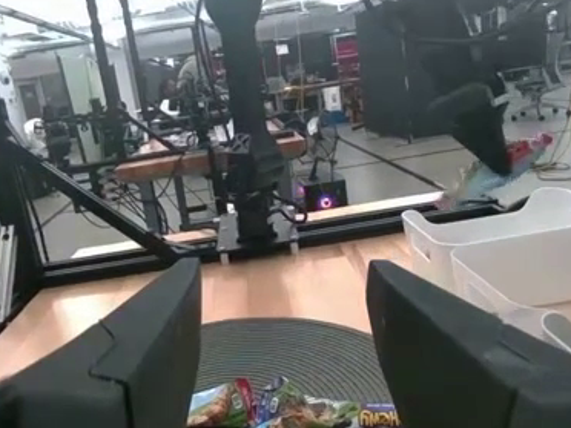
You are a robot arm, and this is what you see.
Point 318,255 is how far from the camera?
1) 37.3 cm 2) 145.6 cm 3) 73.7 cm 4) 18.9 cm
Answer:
3) 73.7 cm
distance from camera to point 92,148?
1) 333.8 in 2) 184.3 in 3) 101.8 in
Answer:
3) 101.8 in
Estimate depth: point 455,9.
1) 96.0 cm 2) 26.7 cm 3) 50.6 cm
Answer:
3) 50.6 cm
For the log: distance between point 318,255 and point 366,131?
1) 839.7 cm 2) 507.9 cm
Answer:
2) 507.9 cm
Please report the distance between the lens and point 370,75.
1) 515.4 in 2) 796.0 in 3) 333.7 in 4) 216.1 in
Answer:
4) 216.1 in
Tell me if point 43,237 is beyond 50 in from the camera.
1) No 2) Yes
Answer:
1) No
